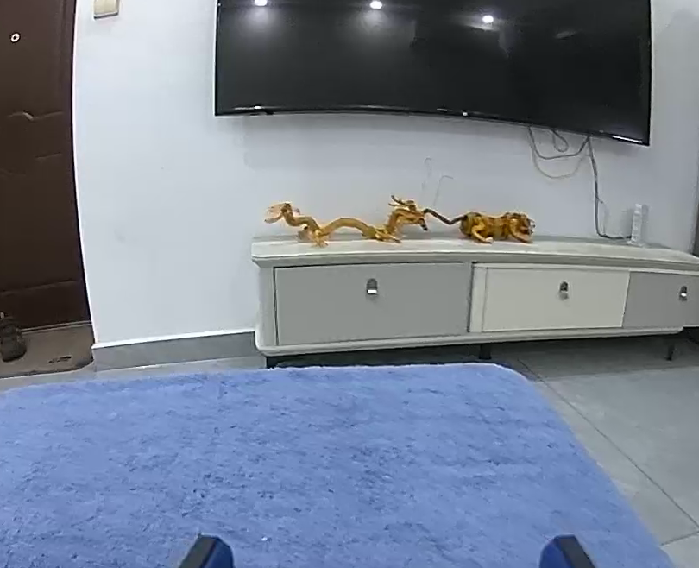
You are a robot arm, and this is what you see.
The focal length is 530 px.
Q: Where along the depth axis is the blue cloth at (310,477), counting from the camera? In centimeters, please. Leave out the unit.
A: 36
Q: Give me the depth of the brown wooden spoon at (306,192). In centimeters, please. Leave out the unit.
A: not found
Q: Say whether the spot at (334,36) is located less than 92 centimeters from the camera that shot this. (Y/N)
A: N
